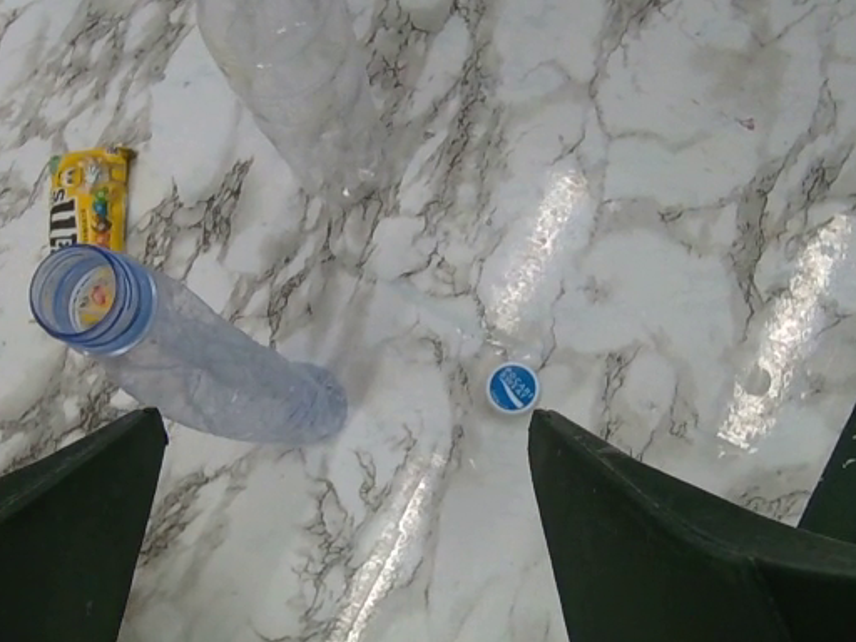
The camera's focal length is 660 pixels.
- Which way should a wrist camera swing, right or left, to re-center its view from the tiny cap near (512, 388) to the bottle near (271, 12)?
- left
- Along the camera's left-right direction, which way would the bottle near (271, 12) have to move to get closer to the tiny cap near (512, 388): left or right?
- right
